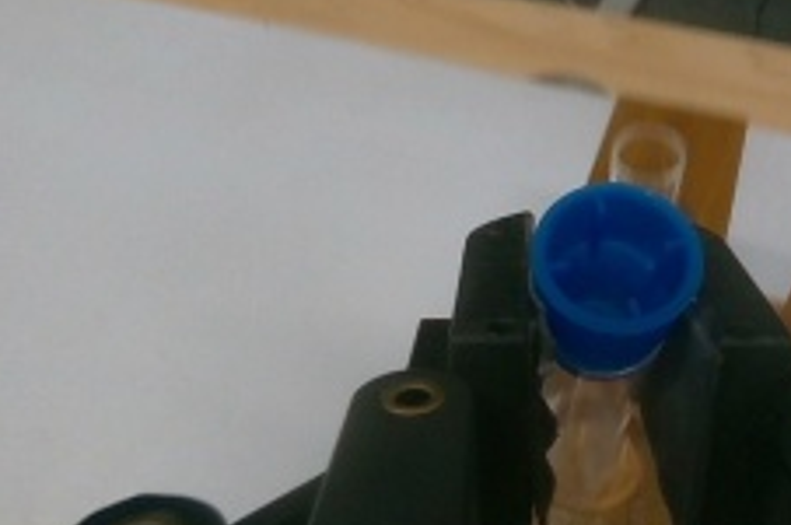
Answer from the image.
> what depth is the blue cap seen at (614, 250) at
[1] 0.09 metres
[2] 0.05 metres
[1]
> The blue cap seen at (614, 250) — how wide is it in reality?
0.02 metres
